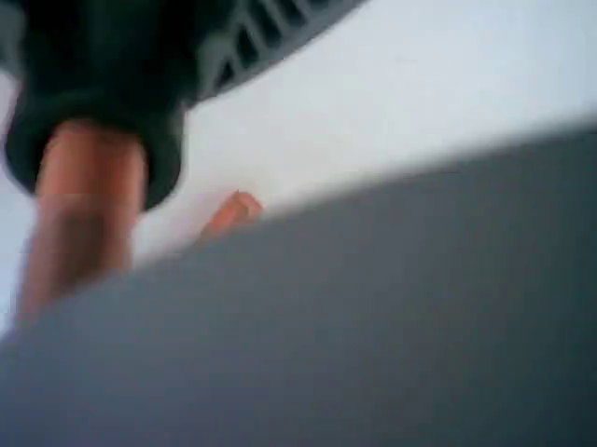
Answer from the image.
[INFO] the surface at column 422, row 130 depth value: 11.9 inches.
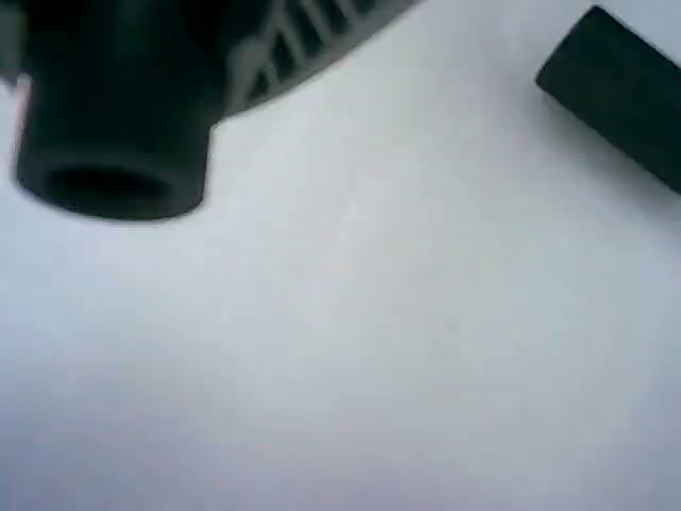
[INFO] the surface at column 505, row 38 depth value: 6.1 inches.
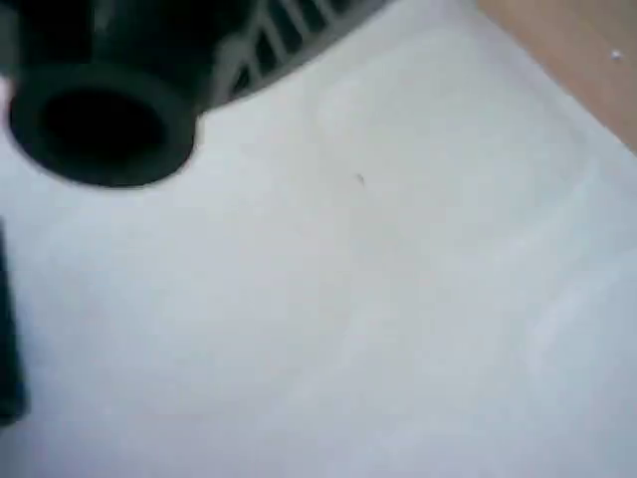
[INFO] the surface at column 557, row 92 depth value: 7.2 inches.
